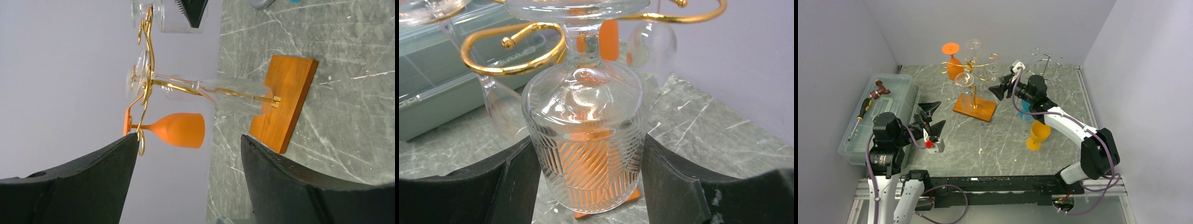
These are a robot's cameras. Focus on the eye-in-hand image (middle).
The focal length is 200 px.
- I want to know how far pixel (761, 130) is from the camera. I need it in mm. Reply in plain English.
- The estimated depth of pixel (761, 130) from the camera is 441 millimetres.
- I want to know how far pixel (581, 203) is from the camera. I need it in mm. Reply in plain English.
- The estimated depth of pixel (581, 203) from the camera is 122 millimetres.
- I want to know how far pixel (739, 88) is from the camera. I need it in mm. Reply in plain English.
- The estimated depth of pixel (739, 88) from the camera is 446 millimetres.
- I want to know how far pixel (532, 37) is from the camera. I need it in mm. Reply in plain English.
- The estimated depth of pixel (532, 37) from the camera is 493 millimetres.
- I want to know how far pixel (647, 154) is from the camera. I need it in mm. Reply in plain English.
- The estimated depth of pixel (647, 154) from the camera is 118 millimetres.
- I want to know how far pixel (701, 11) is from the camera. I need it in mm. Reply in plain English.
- The estimated depth of pixel (701, 11) from the camera is 433 millimetres.
